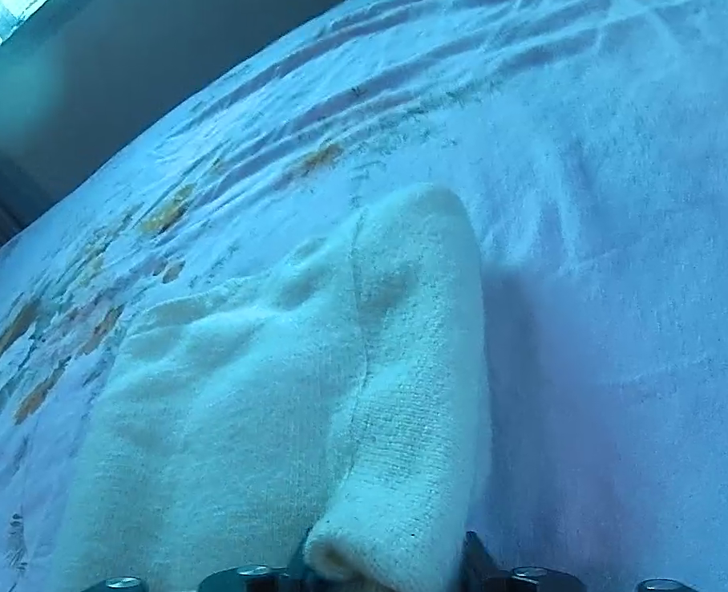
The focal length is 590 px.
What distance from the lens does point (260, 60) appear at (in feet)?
2.99

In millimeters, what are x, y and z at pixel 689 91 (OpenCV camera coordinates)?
(156, -108, 254)

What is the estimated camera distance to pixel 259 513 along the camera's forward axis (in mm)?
161

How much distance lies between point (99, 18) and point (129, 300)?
160.6cm

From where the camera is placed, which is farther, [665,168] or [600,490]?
[665,168]

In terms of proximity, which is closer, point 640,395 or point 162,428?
point 640,395

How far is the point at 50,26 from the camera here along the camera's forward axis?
160.7 centimetres

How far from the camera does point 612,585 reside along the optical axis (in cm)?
12.4

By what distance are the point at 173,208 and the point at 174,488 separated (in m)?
0.41

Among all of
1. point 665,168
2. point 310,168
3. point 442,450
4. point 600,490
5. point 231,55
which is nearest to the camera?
point 442,450

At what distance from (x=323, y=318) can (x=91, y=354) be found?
27.9 cm

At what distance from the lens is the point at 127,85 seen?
1.72 meters

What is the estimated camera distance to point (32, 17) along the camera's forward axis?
1587 millimetres

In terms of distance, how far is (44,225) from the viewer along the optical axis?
110.1cm

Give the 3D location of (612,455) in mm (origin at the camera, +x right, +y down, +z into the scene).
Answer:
(69, 42, 151)

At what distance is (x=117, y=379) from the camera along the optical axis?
0.28m

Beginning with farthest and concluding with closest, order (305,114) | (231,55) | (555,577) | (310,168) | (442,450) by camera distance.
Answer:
(231,55)
(305,114)
(310,168)
(442,450)
(555,577)

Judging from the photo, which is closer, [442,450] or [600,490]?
[442,450]

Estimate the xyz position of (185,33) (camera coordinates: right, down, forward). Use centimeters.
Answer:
(-53.8, -81.5, 164.8)

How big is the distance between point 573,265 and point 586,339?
3.7cm

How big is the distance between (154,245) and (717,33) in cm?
45.0

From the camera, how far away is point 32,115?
68.92 inches

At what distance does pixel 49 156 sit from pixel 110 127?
260 mm
